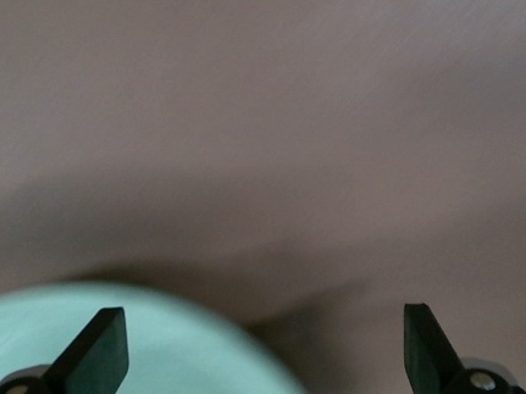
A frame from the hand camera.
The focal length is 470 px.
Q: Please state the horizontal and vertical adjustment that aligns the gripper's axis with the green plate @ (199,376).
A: Left: 3.0 centimetres; down: 4.1 centimetres
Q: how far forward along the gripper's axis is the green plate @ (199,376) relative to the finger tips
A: 2.7 centimetres
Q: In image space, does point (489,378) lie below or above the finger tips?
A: Below
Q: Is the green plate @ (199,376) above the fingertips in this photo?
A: No
